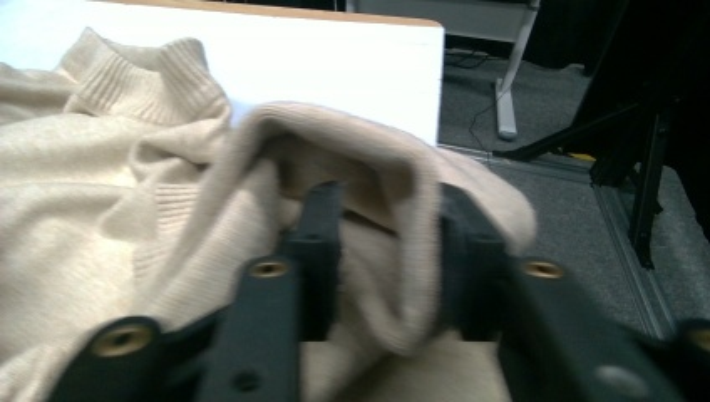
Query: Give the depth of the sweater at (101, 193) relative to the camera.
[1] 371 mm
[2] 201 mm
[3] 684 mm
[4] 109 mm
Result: [2] 201 mm
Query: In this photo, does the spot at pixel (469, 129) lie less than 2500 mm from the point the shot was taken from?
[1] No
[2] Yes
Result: [2] Yes
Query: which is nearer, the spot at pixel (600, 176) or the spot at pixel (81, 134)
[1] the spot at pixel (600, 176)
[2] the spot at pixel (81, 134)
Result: [2] the spot at pixel (81, 134)
